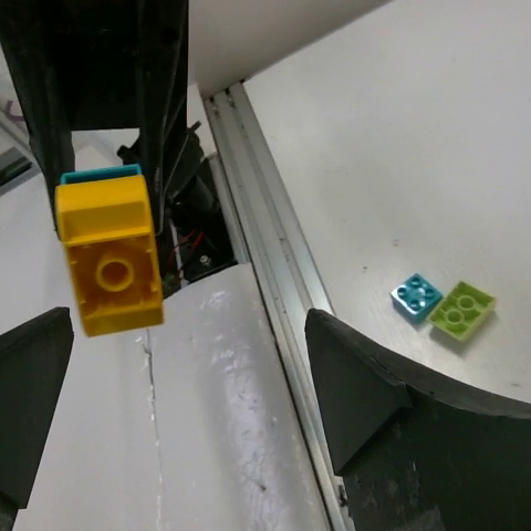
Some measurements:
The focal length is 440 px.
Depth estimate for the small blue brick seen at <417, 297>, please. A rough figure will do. I'd estimate 39cm.
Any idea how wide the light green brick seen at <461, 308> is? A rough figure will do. Roughly 5cm.
